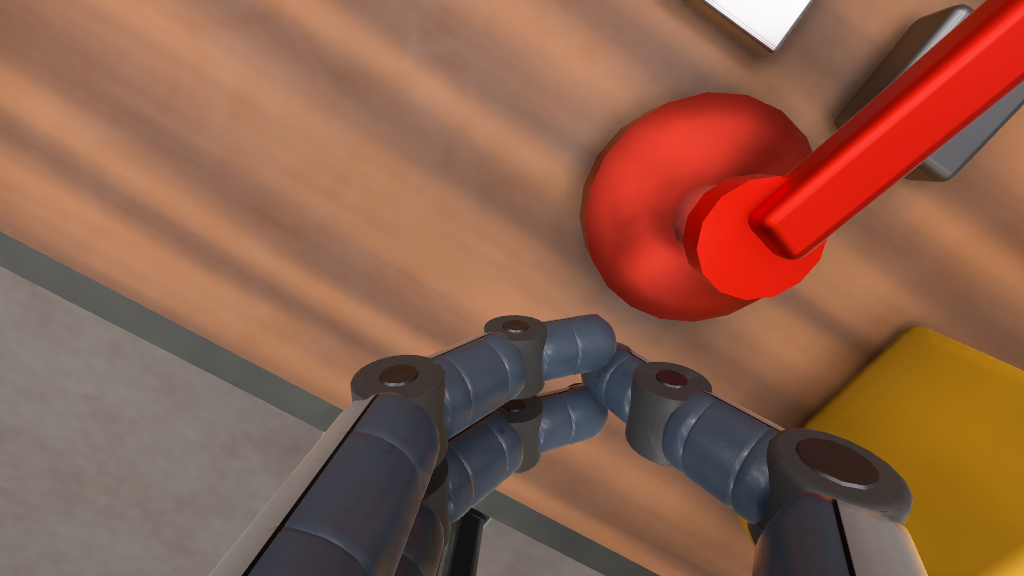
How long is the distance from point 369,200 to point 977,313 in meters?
0.29

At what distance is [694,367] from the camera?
20.3 centimetres

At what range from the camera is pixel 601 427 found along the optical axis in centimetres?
11.4

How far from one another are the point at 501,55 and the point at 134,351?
1.61 m

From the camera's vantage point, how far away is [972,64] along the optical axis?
0.298 ft

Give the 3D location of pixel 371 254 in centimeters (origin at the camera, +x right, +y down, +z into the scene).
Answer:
(-6.8, -1.6, 19.4)

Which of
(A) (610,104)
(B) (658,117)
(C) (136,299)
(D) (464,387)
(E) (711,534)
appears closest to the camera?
(D) (464,387)

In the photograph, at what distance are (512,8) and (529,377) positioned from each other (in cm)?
14.6

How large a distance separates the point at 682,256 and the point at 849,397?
0.12 metres

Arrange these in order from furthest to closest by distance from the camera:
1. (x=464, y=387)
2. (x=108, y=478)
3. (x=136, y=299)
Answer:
(x=108, y=478) > (x=136, y=299) > (x=464, y=387)

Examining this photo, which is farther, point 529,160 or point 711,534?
point 711,534

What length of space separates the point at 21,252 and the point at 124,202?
2.74 inches

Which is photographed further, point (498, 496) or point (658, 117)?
point (498, 496)

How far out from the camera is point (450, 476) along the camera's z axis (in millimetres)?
86

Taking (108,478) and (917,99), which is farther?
(108,478)

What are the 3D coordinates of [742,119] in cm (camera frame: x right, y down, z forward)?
(8.1, -5.9, 13.9)

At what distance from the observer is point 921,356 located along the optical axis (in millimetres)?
174

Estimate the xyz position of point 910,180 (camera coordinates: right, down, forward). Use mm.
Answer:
(169, -46, 169)

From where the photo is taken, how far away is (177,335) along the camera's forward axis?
21.5 centimetres

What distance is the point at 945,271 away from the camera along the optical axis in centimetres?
18.0

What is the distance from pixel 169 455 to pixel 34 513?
68.7 cm

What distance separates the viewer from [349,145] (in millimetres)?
178

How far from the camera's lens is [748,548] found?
0.781 ft
